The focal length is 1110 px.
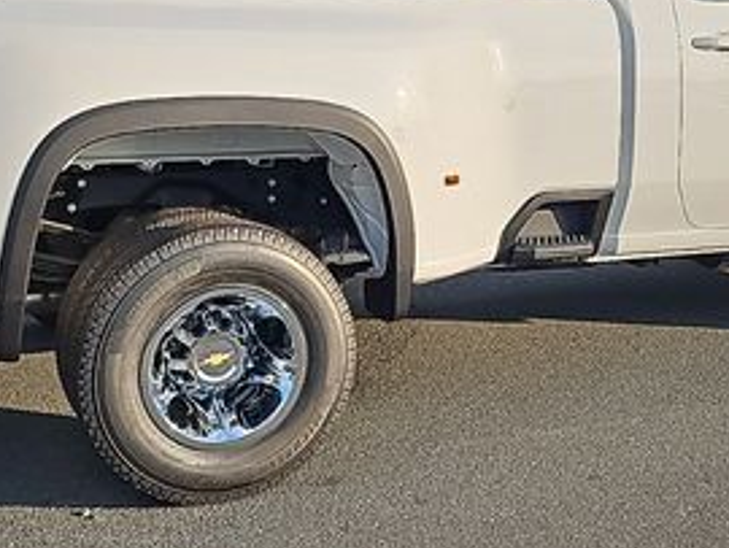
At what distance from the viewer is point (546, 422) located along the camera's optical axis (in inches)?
157

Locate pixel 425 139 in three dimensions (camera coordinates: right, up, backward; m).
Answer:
(0.19, 0.43, -3.47)

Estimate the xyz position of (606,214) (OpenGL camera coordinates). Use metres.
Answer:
(0.86, 0.21, -3.93)

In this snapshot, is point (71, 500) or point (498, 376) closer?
point (71, 500)

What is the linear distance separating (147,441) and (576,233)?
1.66 meters

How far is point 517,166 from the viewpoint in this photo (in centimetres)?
369

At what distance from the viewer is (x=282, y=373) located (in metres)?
3.51

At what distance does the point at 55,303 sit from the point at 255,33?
1336 mm

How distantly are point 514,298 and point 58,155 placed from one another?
2954 mm

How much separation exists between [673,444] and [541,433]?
0.44 metres

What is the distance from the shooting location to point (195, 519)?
3371 millimetres

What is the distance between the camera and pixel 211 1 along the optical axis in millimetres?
3225

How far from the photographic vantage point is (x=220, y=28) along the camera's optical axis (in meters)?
3.19

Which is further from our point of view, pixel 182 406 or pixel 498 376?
pixel 498 376

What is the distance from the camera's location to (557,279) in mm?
5885

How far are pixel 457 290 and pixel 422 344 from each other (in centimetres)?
87

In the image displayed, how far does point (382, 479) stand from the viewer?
3.59m

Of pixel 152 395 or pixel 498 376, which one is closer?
pixel 152 395

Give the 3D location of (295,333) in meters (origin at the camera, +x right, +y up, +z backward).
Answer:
(-0.21, -0.18, -3.48)

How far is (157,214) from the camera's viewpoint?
3.56 m

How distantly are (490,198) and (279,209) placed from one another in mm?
775
